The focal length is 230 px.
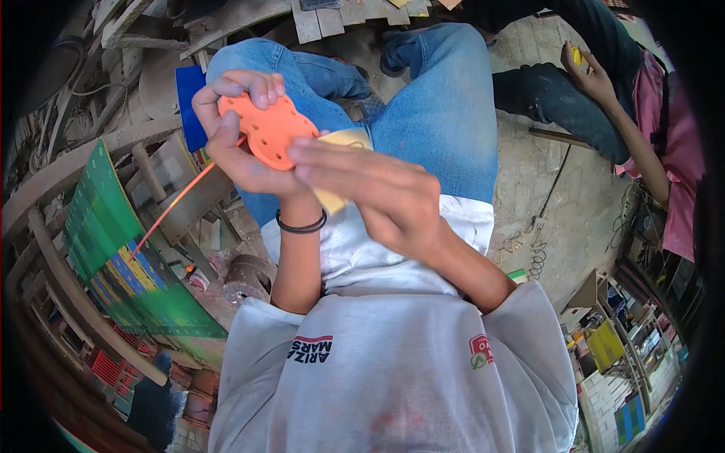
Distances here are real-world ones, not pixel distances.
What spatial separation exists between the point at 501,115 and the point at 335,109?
0.805 meters

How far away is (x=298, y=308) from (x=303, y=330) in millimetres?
39

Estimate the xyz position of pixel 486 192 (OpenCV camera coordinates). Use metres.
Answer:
(0.184, -0.058, 0.292)

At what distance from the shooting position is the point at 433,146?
264 mm

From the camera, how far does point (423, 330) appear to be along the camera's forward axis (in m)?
0.210

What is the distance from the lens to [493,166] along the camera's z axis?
28.9 centimetres

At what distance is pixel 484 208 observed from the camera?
0.295 m

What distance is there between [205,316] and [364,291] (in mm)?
271

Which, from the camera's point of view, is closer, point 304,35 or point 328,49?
point 304,35

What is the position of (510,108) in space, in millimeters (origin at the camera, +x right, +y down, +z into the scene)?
(330, -270, 370)

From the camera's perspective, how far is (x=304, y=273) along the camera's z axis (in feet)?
0.799

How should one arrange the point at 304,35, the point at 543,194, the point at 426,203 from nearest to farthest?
the point at 426,203, the point at 304,35, the point at 543,194

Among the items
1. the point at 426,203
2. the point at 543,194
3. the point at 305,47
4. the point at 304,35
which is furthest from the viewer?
the point at 543,194

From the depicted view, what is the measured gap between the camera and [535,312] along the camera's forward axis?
214 millimetres

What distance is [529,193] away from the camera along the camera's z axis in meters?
0.896

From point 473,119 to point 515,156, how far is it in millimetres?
777

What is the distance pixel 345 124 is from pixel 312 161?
0.514 feet

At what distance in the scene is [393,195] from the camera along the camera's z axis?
0.139 metres

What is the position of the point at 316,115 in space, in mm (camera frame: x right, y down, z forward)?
(-49, -138, 246)

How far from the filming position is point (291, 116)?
0.532 feet

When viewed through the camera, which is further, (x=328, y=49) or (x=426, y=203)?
(x=328, y=49)

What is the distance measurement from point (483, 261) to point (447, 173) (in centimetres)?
11.9
